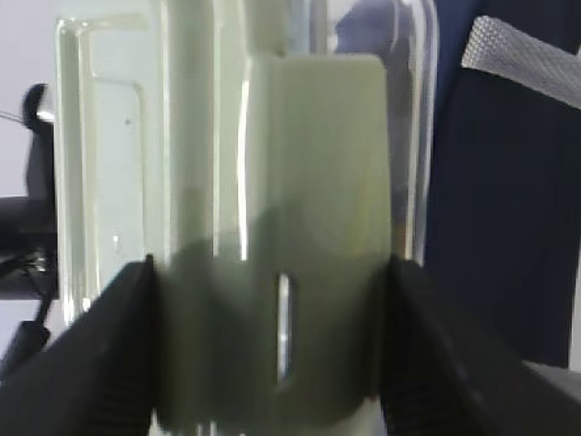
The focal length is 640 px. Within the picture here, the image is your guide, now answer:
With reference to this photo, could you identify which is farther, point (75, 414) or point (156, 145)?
point (156, 145)

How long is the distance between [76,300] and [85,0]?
0.074m

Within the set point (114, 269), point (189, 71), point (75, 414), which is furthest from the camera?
point (114, 269)

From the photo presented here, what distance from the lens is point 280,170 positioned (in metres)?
0.092

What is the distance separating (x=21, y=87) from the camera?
0.985 metres

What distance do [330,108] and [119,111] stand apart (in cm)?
5.1

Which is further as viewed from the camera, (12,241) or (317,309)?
(12,241)

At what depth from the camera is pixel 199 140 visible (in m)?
0.098

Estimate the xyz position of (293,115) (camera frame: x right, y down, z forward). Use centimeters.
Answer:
(0.0, -1.5, 9.1)

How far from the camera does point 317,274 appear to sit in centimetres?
9.7

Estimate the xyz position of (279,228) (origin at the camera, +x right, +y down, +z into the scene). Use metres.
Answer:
(-0.002, 0.002, 0.094)

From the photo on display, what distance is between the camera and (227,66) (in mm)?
93

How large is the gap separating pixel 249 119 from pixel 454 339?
4.1cm

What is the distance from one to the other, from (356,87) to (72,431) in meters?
0.059

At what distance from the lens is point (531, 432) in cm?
6.9

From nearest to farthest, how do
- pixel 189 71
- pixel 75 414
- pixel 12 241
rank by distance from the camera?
pixel 75 414 < pixel 189 71 < pixel 12 241

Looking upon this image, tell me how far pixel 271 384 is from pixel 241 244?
0.021 m

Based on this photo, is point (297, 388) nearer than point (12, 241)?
Yes

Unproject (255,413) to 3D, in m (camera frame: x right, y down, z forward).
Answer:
(-0.005, 0.029, 0.100)

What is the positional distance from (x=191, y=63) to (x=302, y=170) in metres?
0.024

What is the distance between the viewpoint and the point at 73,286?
163 millimetres

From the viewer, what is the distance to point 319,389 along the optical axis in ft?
0.329

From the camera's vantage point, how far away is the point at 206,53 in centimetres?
9.5
